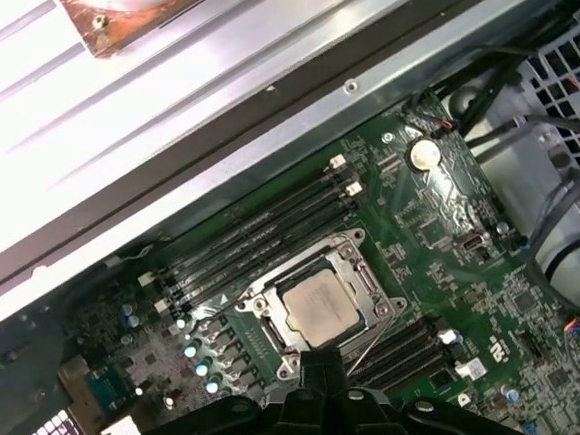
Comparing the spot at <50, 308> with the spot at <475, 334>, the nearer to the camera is the spot at <50, 308>.
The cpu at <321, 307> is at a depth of 266 mm.
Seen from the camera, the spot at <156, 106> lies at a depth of 296 mm.
